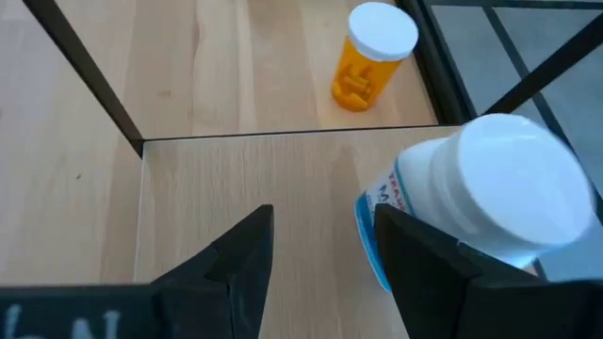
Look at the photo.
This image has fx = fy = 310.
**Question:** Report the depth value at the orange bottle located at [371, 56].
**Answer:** 7.4 inches.

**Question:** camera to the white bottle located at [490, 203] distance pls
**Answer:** 3.0 inches.

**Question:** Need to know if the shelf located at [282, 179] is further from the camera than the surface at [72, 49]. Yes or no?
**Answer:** Yes.

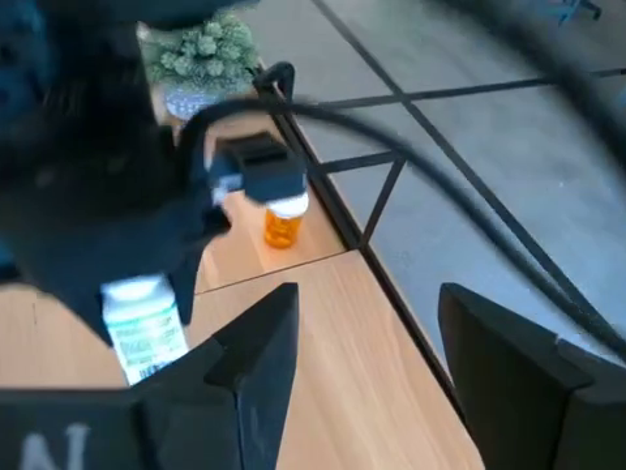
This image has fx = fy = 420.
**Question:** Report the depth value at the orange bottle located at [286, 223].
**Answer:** 17.7 inches.

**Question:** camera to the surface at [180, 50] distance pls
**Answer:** 19.8 inches.

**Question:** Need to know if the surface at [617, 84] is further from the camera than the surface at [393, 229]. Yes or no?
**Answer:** Yes.

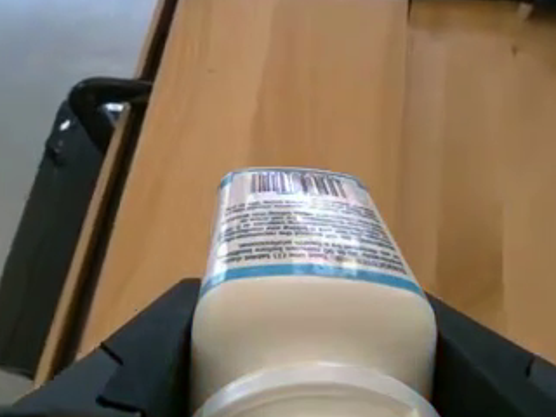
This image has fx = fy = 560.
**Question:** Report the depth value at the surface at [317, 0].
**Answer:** 20.5 inches.

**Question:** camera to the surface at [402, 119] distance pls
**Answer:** 18.6 inches.

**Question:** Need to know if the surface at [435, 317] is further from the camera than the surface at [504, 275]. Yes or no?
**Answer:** No.

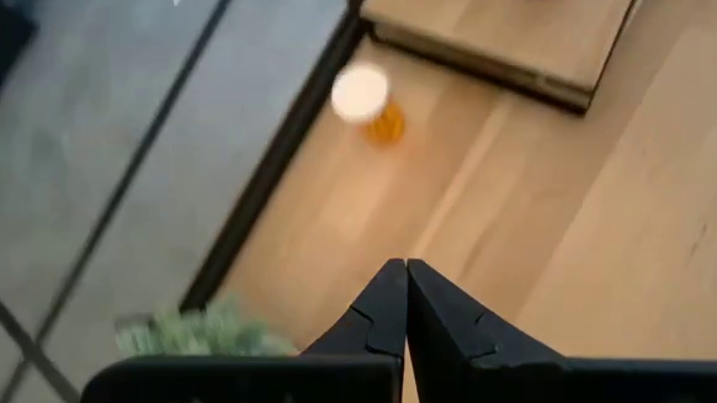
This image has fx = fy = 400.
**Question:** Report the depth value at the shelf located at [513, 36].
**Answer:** 11.5 inches.

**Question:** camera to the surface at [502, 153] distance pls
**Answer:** 12.5 inches.

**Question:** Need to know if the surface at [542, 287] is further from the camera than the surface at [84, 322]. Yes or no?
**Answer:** No.

